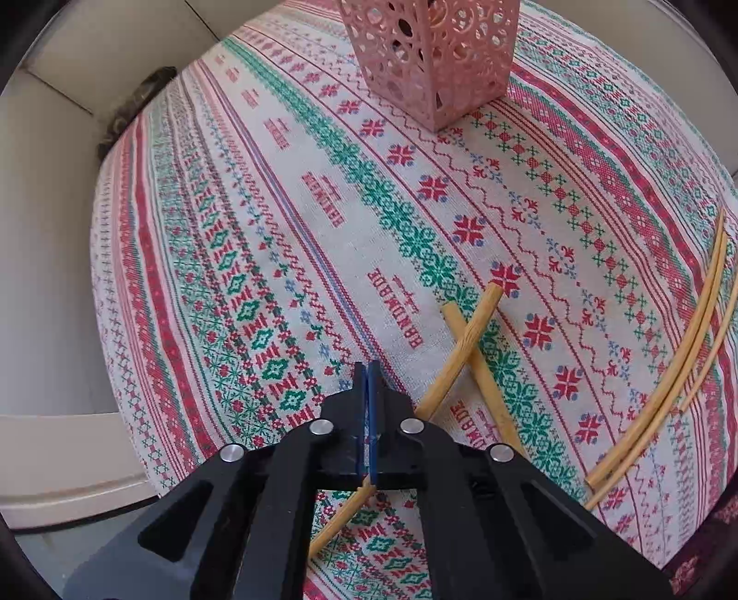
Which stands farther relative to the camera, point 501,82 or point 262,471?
point 501,82

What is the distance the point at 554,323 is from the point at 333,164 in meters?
0.14

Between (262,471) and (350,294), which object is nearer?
(262,471)

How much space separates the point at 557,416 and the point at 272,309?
0.14 m

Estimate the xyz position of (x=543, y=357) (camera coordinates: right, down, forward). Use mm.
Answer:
(74, 24, 104)

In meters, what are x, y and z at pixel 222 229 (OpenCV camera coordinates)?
(-0.088, -0.044, 0.150)

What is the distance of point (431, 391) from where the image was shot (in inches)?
4.10

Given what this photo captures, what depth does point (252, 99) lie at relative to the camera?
16.6cm

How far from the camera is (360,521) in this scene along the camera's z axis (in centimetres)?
10.8

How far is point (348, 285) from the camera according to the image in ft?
0.42

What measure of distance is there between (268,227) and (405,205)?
0.238 ft

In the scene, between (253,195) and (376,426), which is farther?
(253,195)

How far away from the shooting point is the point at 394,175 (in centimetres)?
13.2

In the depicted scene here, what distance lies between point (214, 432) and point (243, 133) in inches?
7.62

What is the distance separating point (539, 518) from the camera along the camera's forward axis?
0.04 metres

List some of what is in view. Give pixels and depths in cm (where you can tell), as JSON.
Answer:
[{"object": "pink perforated holder", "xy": [431, 55]}, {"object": "patterned tablecloth", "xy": [257, 222], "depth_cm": 14.4}]

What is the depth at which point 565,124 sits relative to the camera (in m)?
0.12

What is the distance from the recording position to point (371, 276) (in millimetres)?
126
